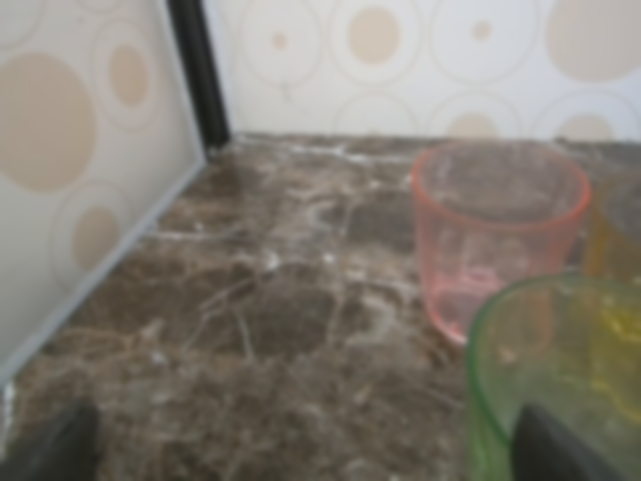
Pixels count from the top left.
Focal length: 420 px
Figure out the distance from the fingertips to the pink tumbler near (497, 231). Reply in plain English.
Looks like 0.132 m.
